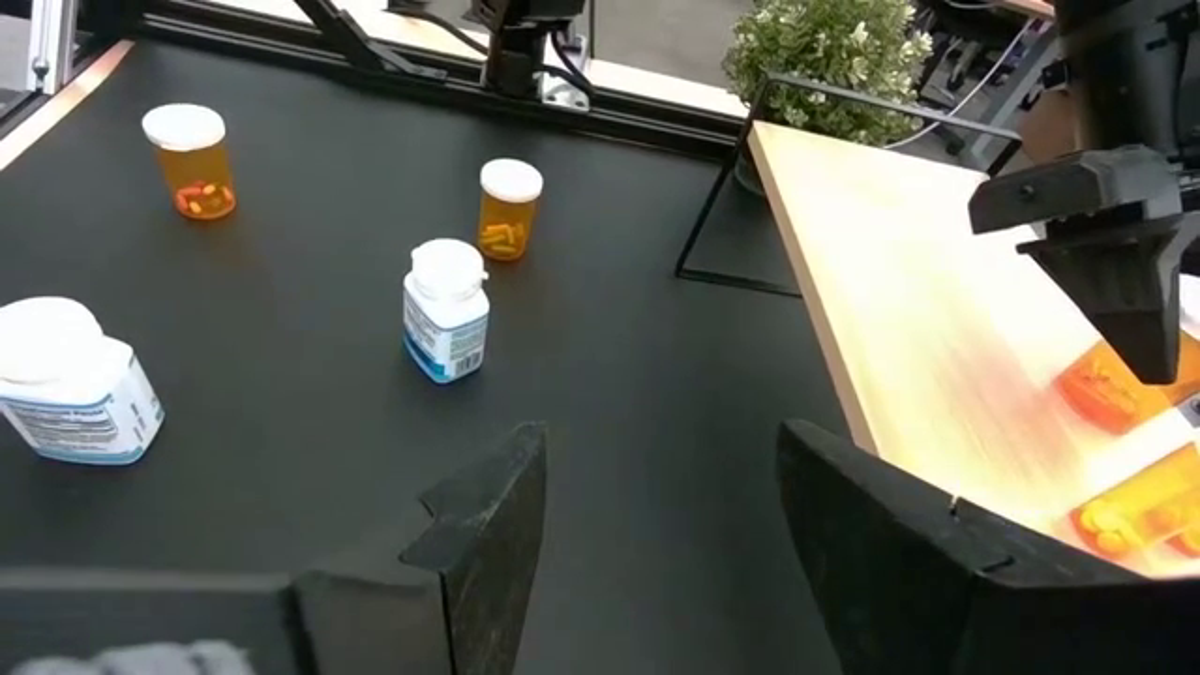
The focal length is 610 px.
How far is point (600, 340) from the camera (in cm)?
45.0
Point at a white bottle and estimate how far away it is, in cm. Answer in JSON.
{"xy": [81, 409], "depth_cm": 27.2}
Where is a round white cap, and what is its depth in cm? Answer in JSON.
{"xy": [510, 179], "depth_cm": 44.5}
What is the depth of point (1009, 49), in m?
2.755
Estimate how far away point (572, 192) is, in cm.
56.0
